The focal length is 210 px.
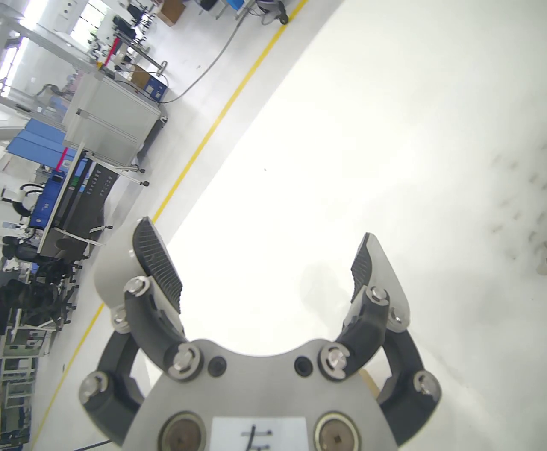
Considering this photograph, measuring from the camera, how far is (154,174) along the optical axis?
240.9cm

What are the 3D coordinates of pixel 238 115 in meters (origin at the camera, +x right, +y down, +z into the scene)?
(-0.229, -0.916, 1.678)

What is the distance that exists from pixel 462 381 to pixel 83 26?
771.1 cm

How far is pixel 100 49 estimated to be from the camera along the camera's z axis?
4.432 metres

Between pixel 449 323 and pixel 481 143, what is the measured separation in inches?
6.34

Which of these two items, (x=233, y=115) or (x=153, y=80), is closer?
(x=233, y=115)

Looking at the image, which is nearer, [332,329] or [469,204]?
[469,204]

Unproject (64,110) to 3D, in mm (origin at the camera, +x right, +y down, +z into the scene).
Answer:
(-2308, -1323, 2152)

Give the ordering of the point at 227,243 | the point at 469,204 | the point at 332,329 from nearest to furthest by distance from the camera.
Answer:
the point at 469,204 → the point at 332,329 → the point at 227,243

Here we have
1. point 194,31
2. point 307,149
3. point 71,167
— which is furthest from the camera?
point 194,31

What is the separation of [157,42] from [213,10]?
245.7 cm

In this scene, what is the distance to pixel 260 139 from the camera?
0.341m

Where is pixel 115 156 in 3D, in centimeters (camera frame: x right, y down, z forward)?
(-198.9, -92.0, 261.1)

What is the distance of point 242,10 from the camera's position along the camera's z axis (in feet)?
6.886

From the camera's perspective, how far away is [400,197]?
0.200 metres

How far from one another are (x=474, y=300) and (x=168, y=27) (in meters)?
6.342

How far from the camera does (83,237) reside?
2634 millimetres

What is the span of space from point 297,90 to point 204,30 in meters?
3.637

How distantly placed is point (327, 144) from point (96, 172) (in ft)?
9.523

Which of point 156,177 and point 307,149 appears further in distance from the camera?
point 156,177

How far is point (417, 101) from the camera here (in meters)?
0.210

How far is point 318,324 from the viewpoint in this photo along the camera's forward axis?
218mm

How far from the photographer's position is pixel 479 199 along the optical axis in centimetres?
16.2
